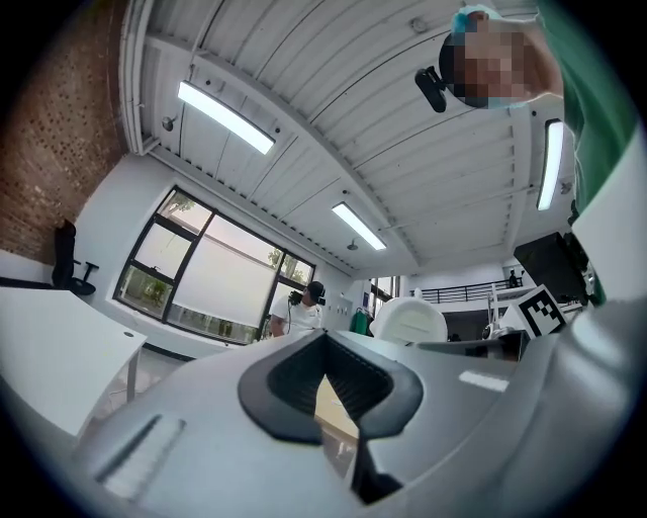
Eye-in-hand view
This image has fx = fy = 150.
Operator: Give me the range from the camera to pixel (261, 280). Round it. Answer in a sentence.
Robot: Pixel (261, 280) sits 299 cm from the camera.
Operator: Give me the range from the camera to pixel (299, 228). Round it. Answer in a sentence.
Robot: Pixel (299, 228) sits 315 cm from the camera.
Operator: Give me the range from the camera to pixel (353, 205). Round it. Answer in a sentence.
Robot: Pixel (353, 205) sits 224 cm from the camera.
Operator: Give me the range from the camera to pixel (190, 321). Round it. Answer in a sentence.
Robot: Pixel (190, 321) sits 198 cm from the camera.
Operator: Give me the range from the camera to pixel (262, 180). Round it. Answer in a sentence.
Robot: Pixel (262, 180) sits 212 cm from the camera.
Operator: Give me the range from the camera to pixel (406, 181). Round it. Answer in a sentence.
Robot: Pixel (406, 181) sits 164 cm from the camera.
